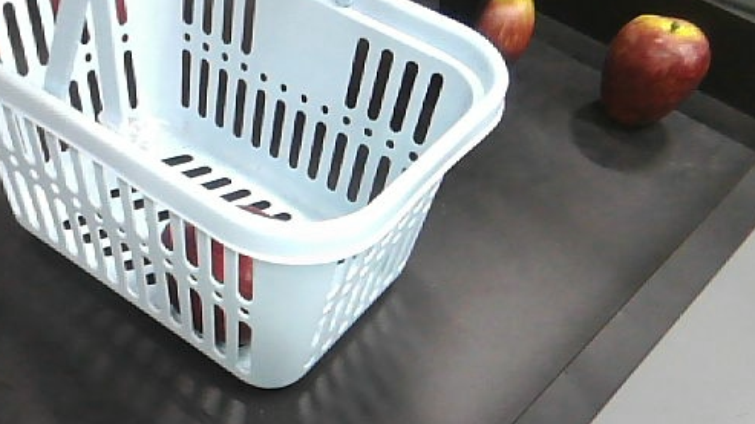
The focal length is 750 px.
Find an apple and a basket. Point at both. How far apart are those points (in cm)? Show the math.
Apple: pixel (657, 58), depth ≈ 56.3 cm
Basket: pixel (232, 150), depth ≈ 53.9 cm
Difference across the image ≈ 32.0 cm
Depth difference = 56.3 − 53.9 = 2.4 cm
Straight-line distance = √(difference across the image² + depth difference²) = √(32.0² + 2.4²) = 32.1 cm
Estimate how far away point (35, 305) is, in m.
0.450
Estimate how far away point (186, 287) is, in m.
0.387
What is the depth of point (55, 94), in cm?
34.7
